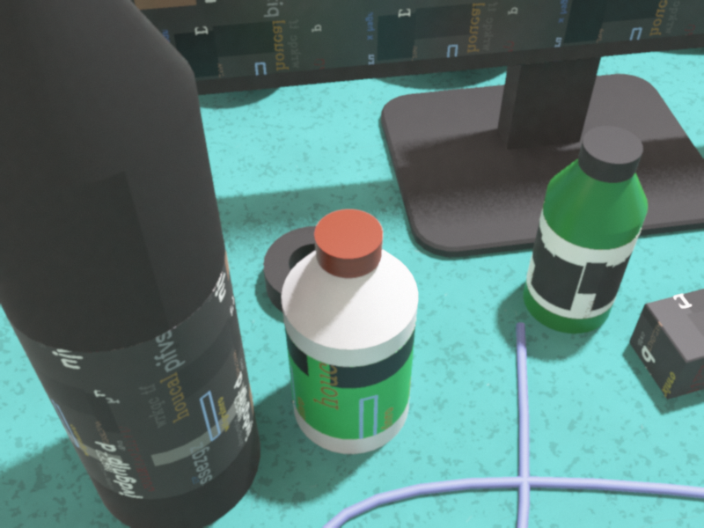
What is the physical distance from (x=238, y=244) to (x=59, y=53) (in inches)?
12.59

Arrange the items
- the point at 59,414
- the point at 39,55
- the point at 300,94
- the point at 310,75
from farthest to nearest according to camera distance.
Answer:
the point at 300,94, the point at 310,75, the point at 59,414, the point at 39,55

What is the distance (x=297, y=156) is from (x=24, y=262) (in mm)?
358

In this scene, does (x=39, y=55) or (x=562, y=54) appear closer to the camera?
(x=39, y=55)

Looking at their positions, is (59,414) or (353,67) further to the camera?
(353,67)

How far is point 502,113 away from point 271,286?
0.222 meters

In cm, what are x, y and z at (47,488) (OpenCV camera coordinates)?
(-15.8, 11.7, 42.3)

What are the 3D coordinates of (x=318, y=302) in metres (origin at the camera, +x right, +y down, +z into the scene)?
(-0.015, 0.017, 0.365)

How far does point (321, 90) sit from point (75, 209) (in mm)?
436

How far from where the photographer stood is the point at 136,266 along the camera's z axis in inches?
10.51

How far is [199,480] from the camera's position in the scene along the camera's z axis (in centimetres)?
37.5

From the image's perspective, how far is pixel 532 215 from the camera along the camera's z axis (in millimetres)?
542

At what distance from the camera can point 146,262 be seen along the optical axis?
0.268 m

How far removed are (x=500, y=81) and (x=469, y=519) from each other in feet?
1.243

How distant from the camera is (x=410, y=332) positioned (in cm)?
38.4

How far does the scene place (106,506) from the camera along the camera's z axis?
1.345 feet

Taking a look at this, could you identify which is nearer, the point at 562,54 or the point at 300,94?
the point at 562,54

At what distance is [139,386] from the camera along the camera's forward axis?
31.0 cm

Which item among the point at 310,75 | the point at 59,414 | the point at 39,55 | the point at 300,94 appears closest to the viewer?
the point at 39,55

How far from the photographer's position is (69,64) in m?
0.225

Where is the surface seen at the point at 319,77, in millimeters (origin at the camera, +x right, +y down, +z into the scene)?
(-21, -117, 506)

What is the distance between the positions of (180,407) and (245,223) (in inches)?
9.39

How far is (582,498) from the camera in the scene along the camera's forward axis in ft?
1.369
